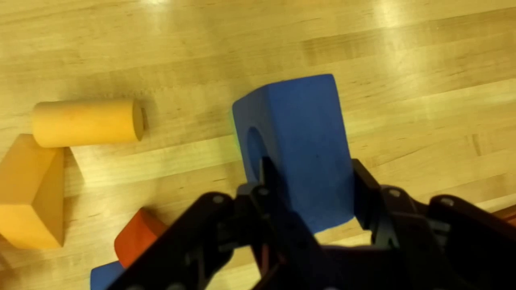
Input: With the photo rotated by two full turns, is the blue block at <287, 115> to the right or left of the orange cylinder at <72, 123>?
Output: right
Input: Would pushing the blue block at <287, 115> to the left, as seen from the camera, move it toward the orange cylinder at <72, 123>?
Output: yes
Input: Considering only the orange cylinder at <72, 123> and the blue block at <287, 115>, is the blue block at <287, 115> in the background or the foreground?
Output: the foreground
